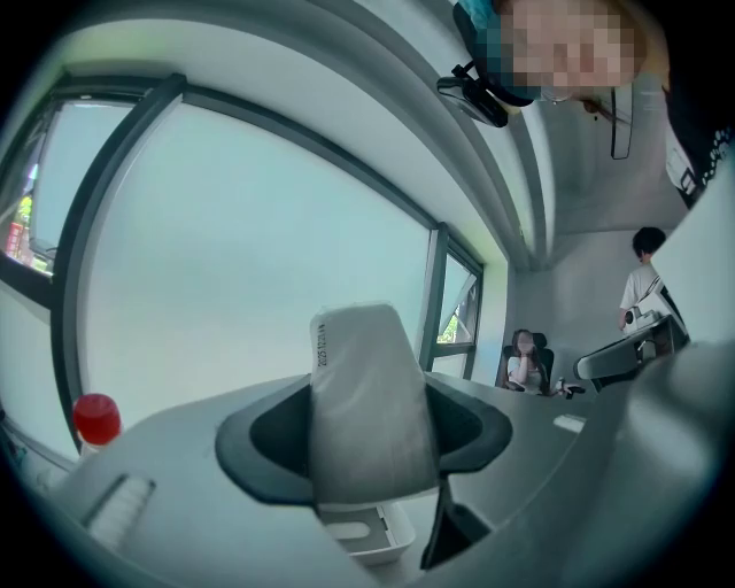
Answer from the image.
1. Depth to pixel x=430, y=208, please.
About 100.0 cm
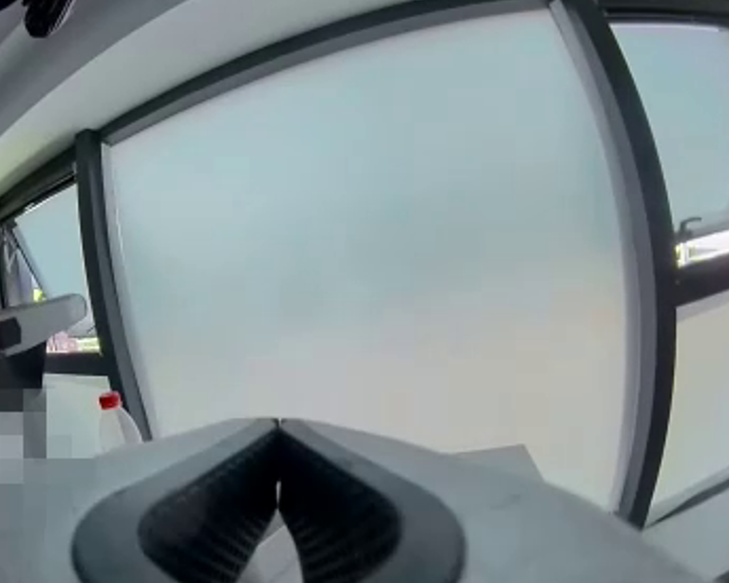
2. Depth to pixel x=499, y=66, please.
About 76.7 cm
